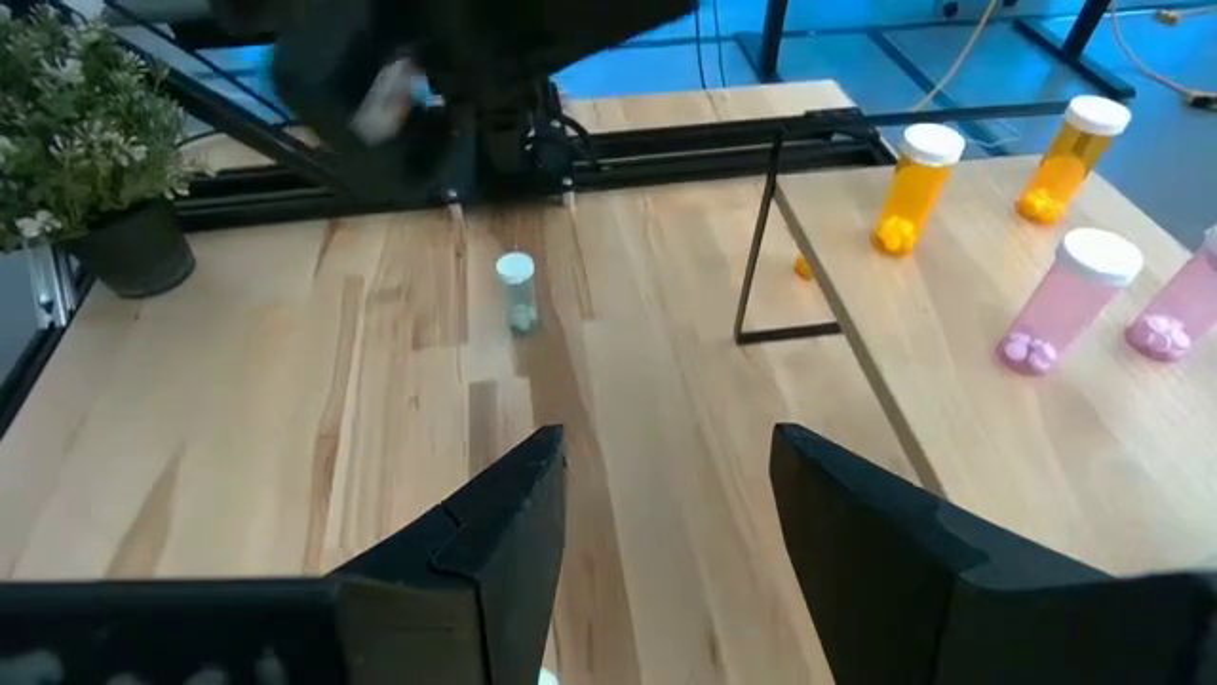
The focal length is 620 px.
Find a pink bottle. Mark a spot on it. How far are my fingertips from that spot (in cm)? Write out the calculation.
Where the fingertips would meet: at (681, 447), depth ≈ 10.9 cm
Pink bottle: at (1096, 265), depth ≈ 22.6 cm
Forward = object depth - fingertip depth = 22.6 - 10.9 = 11.7 cm
Right of the fingertips ≈ 16.5 cm
Down from the fingertips ≈ -4.7 cm
Straight-line distance = √(forward² + right² + down²) = √(11.7² + 16.5² + (-4.7)²) = 20.8 cm
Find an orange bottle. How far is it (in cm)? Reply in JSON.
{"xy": [1096, 115], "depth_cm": 29.7}
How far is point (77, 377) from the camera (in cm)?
45.6
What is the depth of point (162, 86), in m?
0.46
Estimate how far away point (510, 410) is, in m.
0.44
